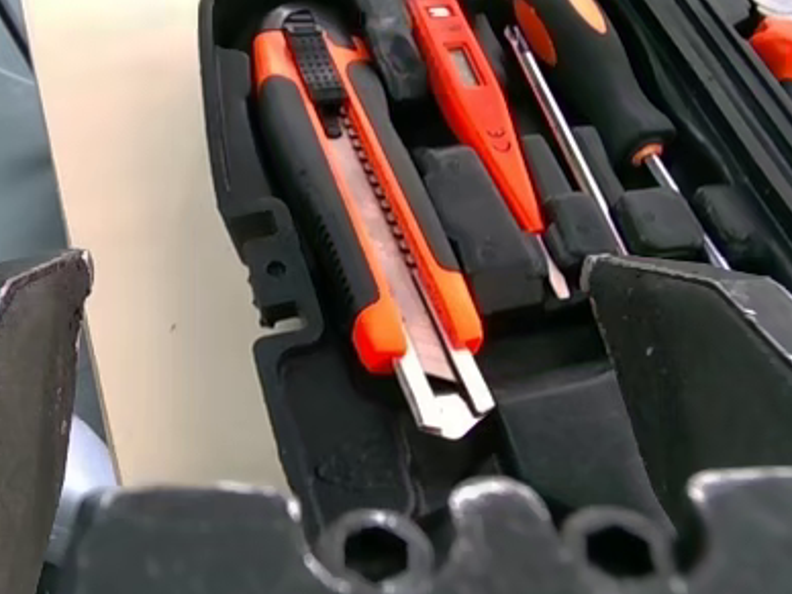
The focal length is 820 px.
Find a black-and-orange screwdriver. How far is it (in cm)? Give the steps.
Pixel: (570, 33)
Endpoints: (563, 99), (628, 61)
Apparent size = sqrt((628 - 563)**2 + (99 - 61)**2) = 75 px
True size ~ 2.1 cm
Distance = focal length * true size / apparent size = 820 * 2.1 / 75 = 23.0 cm
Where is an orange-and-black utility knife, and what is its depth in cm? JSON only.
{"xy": [339, 160], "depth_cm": 22.5}
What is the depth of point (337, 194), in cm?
21.1
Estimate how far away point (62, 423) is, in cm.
9.2
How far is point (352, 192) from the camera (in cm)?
21.7
